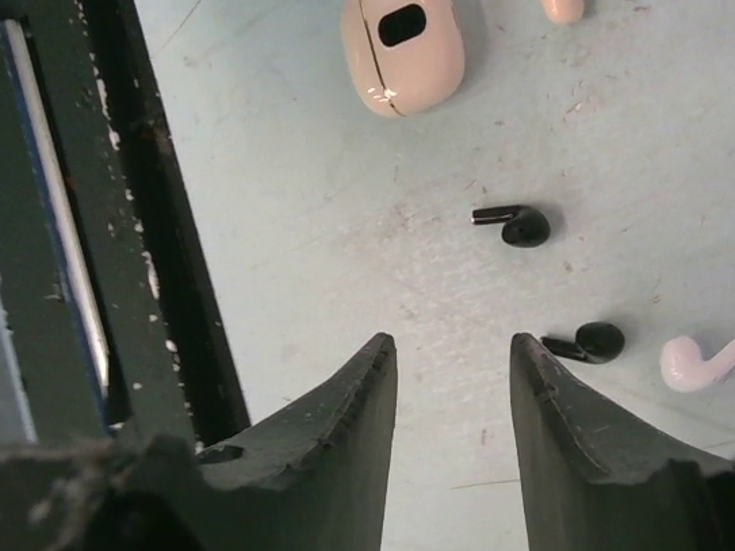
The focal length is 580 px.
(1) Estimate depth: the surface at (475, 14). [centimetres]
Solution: 22.0cm.
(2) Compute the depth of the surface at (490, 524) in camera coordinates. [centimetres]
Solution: 22.9cm.
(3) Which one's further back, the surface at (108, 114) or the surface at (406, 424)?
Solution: The surface at (108, 114).
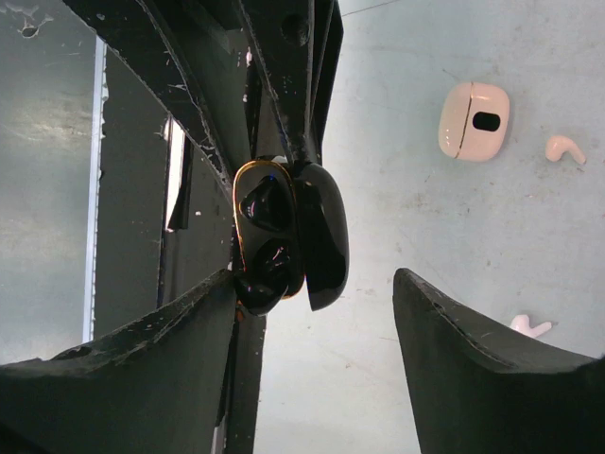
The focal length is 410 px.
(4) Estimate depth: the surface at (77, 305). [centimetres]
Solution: 36.0cm.
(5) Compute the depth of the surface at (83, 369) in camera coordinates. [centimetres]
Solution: 6.2cm.
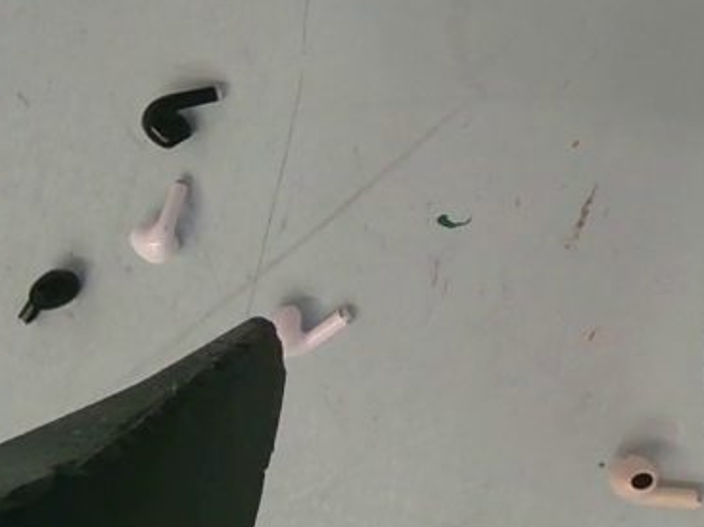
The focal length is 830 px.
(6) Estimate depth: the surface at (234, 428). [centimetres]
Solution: 13.0cm.
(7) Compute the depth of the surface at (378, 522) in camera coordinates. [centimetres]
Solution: 30.3cm.
